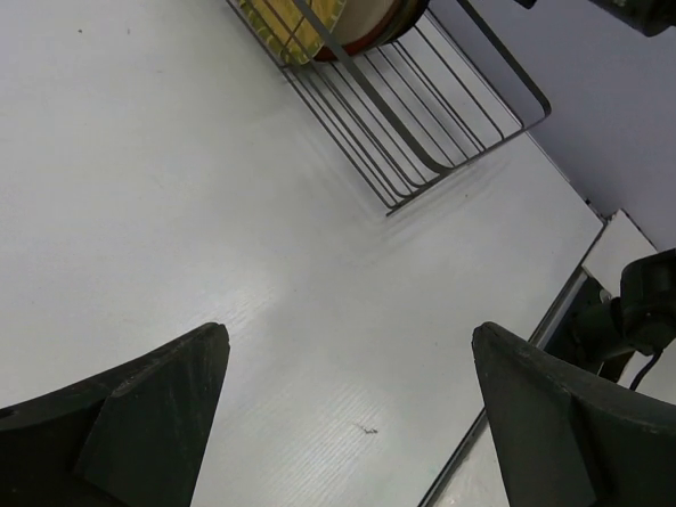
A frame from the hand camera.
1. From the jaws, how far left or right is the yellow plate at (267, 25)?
left by 101 mm
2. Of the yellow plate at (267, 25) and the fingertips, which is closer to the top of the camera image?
the yellow plate at (267, 25)
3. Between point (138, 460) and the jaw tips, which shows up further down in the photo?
point (138, 460)
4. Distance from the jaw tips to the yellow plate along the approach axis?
431 mm
